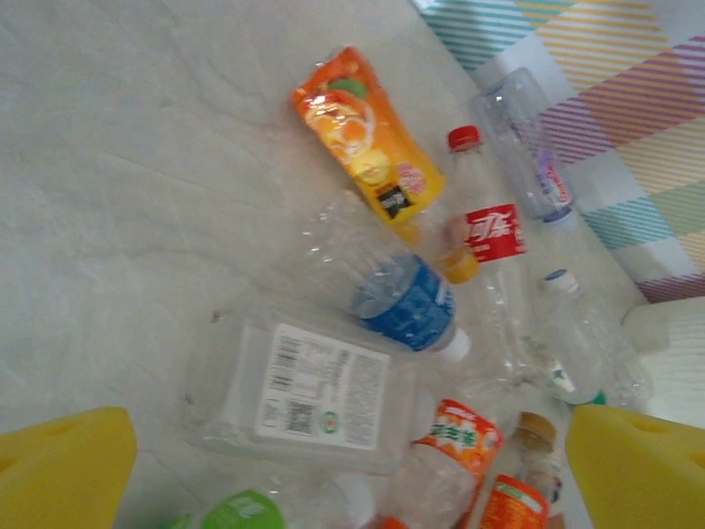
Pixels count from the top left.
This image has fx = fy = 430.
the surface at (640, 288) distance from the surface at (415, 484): 56.1 cm
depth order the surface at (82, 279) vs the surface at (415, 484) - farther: the surface at (415, 484)
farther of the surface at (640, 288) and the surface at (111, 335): the surface at (640, 288)
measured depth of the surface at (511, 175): 48.3 cm
